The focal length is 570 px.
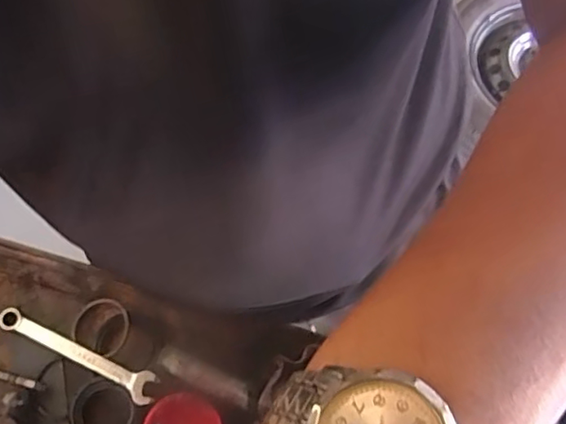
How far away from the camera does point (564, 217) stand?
173 millimetres

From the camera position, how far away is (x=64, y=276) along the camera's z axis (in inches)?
22.45

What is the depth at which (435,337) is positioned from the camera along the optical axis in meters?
0.163

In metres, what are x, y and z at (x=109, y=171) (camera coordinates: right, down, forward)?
(-0.090, -0.021, 0.294)

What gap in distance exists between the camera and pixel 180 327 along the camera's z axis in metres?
0.549

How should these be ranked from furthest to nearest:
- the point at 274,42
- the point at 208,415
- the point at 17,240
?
the point at 17,240
the point at 208,415
the point at 274,42

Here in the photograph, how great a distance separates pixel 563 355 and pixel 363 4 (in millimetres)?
144

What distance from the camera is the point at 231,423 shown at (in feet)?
1.646

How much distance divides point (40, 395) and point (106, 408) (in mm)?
65

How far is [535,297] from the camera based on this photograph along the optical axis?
0.164 meters

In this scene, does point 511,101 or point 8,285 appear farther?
point 8,285

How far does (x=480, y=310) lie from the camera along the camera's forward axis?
0.534 feet

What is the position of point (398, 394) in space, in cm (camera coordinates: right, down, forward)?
(3.1, 4.8, 15.3)

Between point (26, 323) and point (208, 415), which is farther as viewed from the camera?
point (26, 323)

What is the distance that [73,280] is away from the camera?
22.43 inches

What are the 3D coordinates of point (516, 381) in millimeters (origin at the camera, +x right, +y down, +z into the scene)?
(63, 46, 158)

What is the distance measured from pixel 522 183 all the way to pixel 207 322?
40.6 cm

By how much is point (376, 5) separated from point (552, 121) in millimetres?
81

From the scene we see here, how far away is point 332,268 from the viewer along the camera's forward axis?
40.6cm

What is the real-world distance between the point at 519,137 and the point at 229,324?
0.392m

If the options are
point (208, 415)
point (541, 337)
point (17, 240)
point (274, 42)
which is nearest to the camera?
point (541, 337)

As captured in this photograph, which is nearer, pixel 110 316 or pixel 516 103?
pixel 516 103

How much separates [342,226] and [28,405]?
35.3 cm
